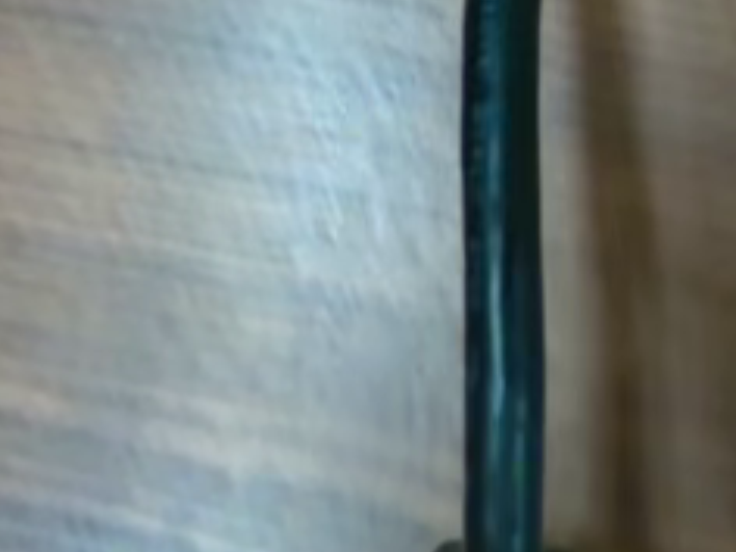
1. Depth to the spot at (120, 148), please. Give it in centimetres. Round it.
Depth: 11 centimetres.
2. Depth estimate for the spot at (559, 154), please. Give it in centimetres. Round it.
About 10 centimetres from the camera.
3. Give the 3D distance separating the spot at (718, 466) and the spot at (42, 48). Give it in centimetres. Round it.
About 8 centimetres, straight-line.
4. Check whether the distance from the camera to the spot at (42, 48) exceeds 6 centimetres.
yes
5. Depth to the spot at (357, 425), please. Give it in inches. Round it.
About 4 inches.
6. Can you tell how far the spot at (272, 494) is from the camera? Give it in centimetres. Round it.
Roughly 11 centimetres.
